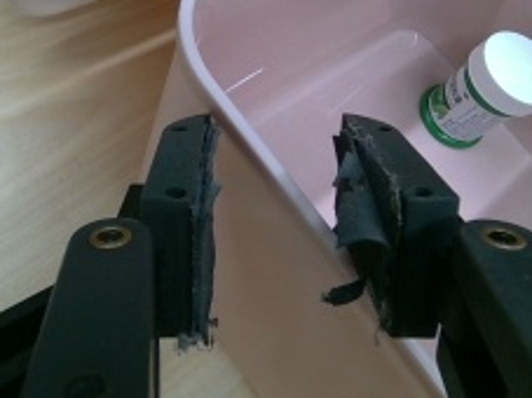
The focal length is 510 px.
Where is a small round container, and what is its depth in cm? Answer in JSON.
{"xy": [505, 83], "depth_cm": 23.0}
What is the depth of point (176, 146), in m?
0.09
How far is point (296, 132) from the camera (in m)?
0.25
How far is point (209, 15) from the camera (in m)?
0.12
